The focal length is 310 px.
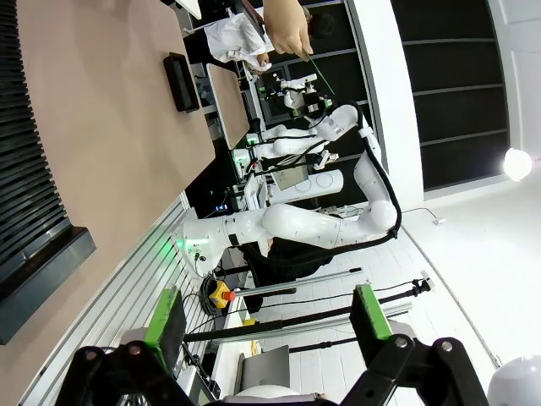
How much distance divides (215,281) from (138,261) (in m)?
0.442

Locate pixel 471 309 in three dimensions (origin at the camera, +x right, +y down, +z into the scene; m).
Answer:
(2.199, 1.118, 2.715)

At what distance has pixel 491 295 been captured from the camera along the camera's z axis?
9.051ft

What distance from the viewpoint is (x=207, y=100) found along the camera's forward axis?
2.164 metres

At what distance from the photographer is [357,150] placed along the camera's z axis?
5.031 meters

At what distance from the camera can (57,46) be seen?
332 mm

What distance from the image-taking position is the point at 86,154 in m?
0.398

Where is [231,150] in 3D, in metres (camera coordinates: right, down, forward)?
(-0.256, -0.372, 1.979)

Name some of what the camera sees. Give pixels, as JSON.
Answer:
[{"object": "PCB", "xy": [318, 70]}]

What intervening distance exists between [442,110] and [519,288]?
3.329 metres

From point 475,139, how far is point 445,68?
1.493m

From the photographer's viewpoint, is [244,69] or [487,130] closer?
[244,69]

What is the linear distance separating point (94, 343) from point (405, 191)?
17.540ft

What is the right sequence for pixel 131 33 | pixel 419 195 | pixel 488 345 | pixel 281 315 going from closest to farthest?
pixel 131 33, pixel 488 345, pixel 281 315, pixel 419 195

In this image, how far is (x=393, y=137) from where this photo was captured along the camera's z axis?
4704mm

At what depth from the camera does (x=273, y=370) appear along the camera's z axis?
1085 millimetres

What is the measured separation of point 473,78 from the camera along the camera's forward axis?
4.338m

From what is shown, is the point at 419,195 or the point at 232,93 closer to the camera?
the point at 232,93
